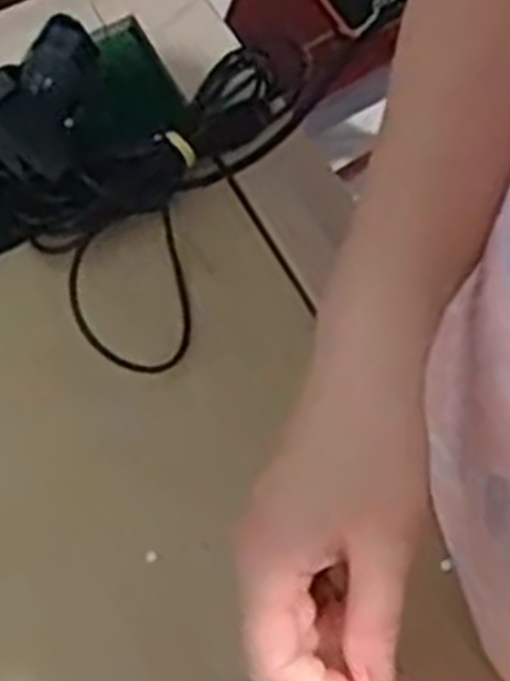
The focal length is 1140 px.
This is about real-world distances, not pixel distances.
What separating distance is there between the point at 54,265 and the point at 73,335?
0.04 metres

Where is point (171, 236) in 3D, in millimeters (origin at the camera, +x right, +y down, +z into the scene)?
(-44, -56, 608)

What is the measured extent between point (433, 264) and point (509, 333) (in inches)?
1.40

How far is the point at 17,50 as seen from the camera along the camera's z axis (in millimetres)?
683

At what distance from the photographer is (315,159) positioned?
59.0cm

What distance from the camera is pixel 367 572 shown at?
0.37 m

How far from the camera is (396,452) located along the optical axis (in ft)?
1.20

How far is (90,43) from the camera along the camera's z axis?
2.142ft

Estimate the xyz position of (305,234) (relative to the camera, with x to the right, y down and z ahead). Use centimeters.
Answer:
(2.7, -5.5, 59.4)

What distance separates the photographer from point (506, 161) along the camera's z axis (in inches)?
14.35

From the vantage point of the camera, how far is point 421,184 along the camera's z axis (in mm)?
377

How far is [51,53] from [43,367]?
0.18 meters

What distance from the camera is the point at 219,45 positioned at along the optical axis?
0.70m

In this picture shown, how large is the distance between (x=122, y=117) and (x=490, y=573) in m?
0.33

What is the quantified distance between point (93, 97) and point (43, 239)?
8.5 centimetres

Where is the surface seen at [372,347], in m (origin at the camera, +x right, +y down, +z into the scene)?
(0.038, 0.002, 0.368)

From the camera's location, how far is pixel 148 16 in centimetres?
69.5
